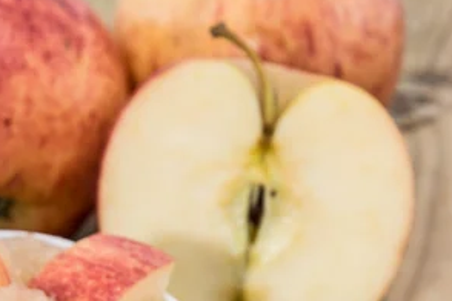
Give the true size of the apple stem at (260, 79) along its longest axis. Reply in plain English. It's 2.8 centimeters long.
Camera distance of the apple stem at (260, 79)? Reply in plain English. Looks like 42.8 centimeters.
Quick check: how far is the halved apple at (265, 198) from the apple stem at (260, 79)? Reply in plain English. Estimated: 2.8 centimeters.
